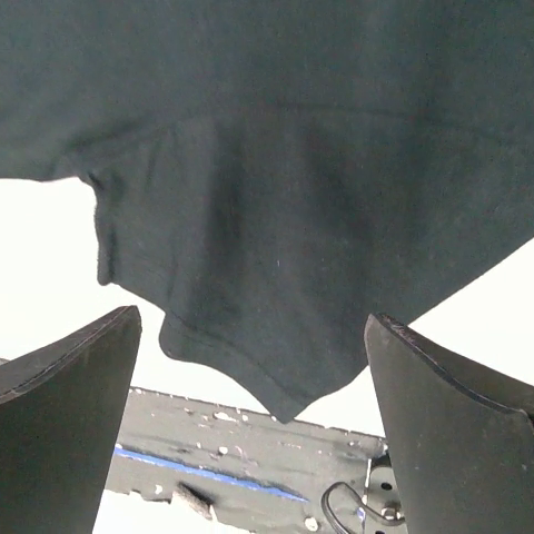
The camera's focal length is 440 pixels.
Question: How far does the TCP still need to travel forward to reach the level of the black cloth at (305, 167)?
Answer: 7.4 centimeters.

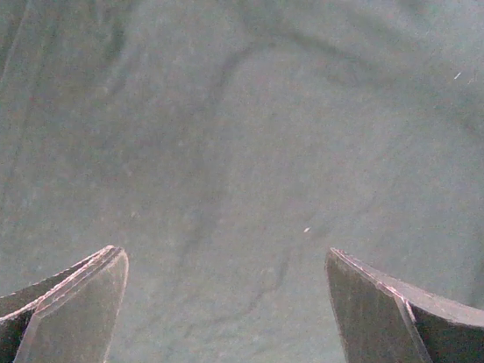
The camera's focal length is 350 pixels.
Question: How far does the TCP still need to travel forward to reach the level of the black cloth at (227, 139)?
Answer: 12.5 centimeters.

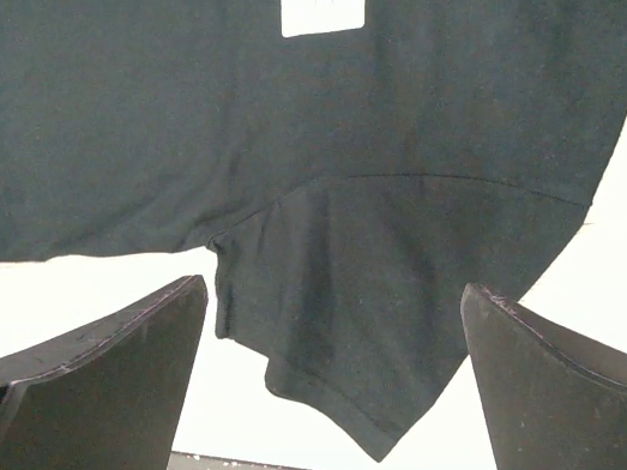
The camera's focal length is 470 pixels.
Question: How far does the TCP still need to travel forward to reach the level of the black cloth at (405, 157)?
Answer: 11.5 centimeters.

